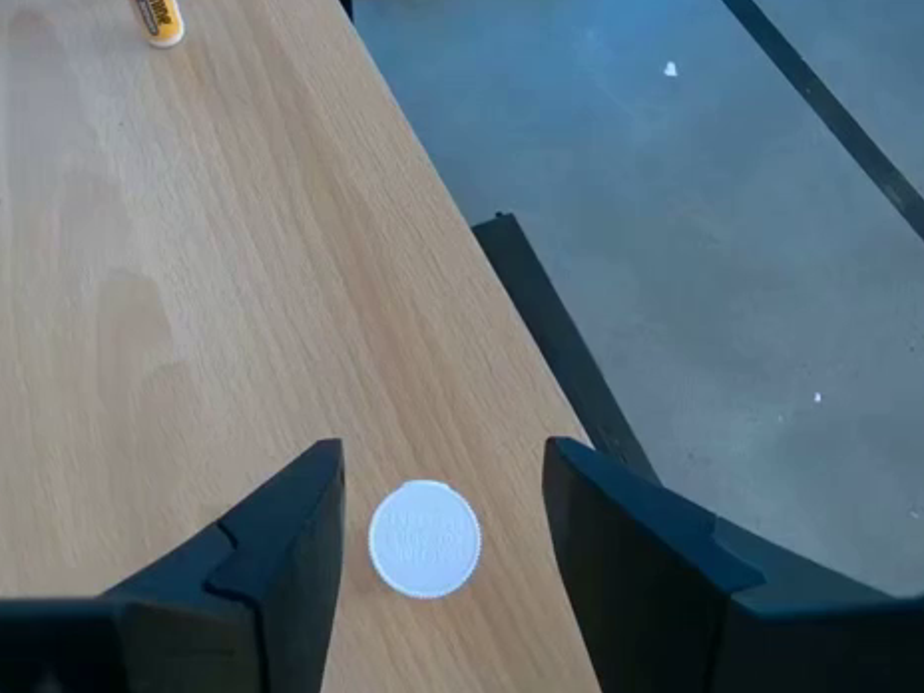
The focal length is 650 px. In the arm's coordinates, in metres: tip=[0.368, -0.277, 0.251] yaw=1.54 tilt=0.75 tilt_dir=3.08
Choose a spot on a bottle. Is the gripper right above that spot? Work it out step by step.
Bottle: at (427, 540)
Spot straight below the gripper: (435, 506)
Gap right in the image ≈ -0.002 m
Gap up in the image ≈ -0.008 m
Image right, in the arm's axes = (cos(yaw), sin(yaw)) = (cos(1.54), sin(1.54)) = (0.031, 1.000)
Image up, in the arm's axes = (-sin(yaw), cos(yaw)) = (-1.000, 0.031)
Move = gap right × image right + gap up × image up = -0.002 × (0.031, 1.000) + (-0.008) × (-1.000, 0.031) = (0.008, -0.002) m
New position = tip + move = (0.368, -0.277) + (0.008, -0.002) = (0.376, -0.279) m
Distance to move = √(0.008² + (-0.002)²) = 0.008 m
Lined up (within 0.02 m)? 0.008 < 0.02, so yes
